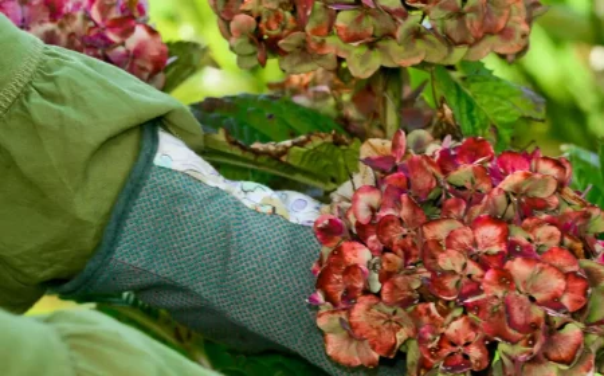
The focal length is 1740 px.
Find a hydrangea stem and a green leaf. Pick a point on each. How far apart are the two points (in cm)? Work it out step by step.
Hydrangea stem: pixel (392, 100), depth ~ 102.0 cm
Green leaf: pixel (290, 157), depth ~ 102.9 cm
Difference across the image ~ 6.9 cm
Depth difference = 102.9 - 102.0 = 0.9 cm
Straight-line distance = sqrt(difference across the image**2 + depth difference**2) = sqrt(6.9**2 + 0.9**2) = 7.0 cm
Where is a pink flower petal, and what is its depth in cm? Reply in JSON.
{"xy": [380, 325], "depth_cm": 86.5}
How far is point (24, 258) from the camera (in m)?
0.911
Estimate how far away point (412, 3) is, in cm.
92.3
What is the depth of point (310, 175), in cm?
104.7
